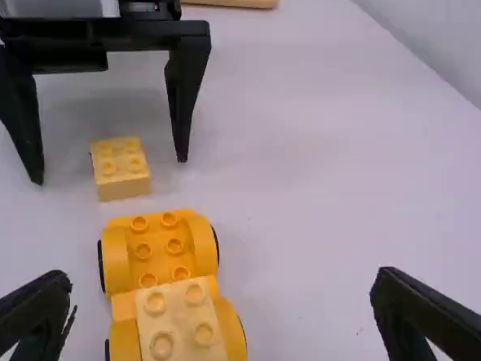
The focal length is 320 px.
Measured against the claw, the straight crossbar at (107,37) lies left.
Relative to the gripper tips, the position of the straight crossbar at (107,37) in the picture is higher.
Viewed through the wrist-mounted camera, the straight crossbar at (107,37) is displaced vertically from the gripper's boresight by 6.2 cm up.
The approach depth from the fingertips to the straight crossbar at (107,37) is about 11.5 cm.
